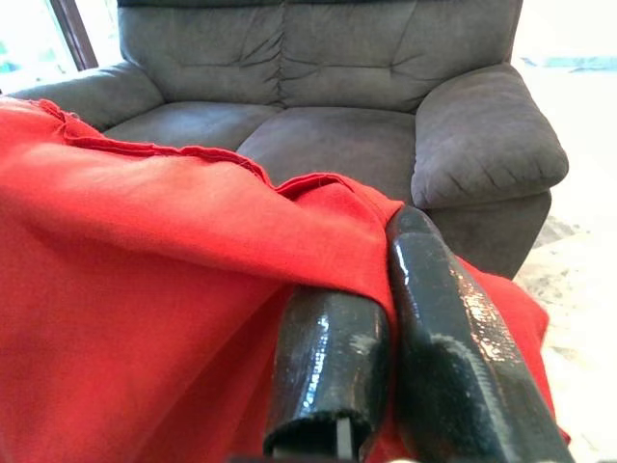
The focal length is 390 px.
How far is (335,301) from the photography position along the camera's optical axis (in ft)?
0.190

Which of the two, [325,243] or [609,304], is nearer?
[325,243]

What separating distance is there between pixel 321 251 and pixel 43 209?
0.232 feet

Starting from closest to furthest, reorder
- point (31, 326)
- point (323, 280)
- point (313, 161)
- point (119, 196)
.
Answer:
point (323, 280), point (119, 196), point (31, 326), point (313, 161)

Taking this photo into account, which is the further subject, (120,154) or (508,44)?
(508,44)

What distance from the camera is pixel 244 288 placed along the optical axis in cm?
7.6

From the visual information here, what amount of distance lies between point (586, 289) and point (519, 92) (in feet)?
2.044

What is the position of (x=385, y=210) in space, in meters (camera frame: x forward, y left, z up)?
(0.085, -0.017, 0.003)

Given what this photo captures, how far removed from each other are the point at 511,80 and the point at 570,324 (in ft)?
2.163

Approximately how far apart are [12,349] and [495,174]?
726 millimetres

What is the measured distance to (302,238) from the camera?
66mm

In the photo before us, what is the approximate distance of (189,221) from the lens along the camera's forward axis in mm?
73

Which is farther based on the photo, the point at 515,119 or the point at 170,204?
the point at 515,119

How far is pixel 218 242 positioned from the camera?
0.069 meters

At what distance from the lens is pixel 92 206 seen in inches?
3.27

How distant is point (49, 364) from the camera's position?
0.103 m

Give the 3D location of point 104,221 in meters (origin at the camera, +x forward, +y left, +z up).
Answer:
(0.081, 0.043, 0.001)

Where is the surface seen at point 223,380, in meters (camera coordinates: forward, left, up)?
(0.088, 0.020, -0.036)

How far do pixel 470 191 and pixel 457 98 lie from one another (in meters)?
0.340

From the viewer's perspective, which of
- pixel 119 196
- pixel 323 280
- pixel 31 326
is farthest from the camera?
pixel 31 326

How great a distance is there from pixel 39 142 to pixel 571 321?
1234 millimetres

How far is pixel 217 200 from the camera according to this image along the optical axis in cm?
7.7

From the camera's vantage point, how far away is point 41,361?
0.104 metres
